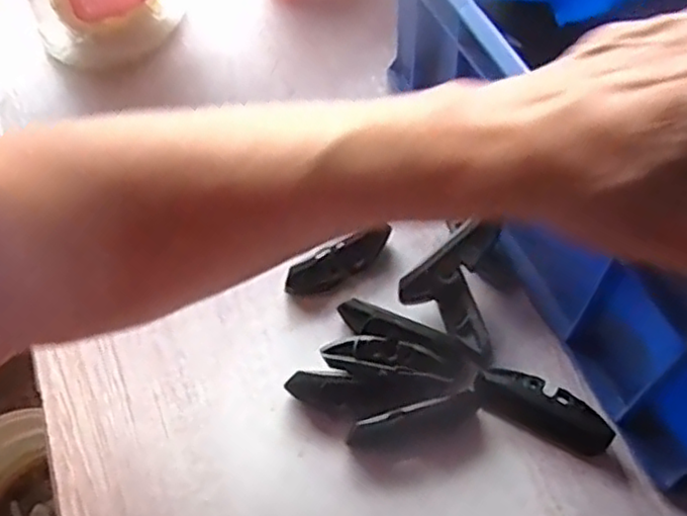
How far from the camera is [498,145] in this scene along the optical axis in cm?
22.3

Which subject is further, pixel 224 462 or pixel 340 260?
pixel 340 260

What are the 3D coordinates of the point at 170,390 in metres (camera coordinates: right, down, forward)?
(-0.096, 0.073, 0.380)

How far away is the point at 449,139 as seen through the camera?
22.5cm

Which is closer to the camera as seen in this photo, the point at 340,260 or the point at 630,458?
the point at 630,458

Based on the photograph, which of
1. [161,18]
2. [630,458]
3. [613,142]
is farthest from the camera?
[161,18]

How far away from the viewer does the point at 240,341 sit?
1.295 feet

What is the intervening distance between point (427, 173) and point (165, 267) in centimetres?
11.4

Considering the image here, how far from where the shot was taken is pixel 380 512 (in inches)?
13.57

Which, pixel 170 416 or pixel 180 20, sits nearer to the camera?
pixel 170 416

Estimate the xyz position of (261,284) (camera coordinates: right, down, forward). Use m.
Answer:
(-0.050, 0.016, 0.414)

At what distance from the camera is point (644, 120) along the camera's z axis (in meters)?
0.219

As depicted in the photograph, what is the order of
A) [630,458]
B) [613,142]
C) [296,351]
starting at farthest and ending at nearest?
[296,351] → [630,458] → [613,142]

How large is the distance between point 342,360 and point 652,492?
169 millimetres

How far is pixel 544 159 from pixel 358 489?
20.6cm

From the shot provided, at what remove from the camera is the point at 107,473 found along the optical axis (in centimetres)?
35.8

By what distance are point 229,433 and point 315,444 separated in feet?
0.152

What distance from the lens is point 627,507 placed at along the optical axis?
1.139 feet

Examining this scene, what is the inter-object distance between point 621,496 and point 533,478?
0.149ft

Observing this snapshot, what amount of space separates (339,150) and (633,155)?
9.3cm

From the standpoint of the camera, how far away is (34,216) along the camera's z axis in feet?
0.771

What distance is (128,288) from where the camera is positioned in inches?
10.85

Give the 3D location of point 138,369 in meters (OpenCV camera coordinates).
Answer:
(-0.115, 0.063, 0.385)
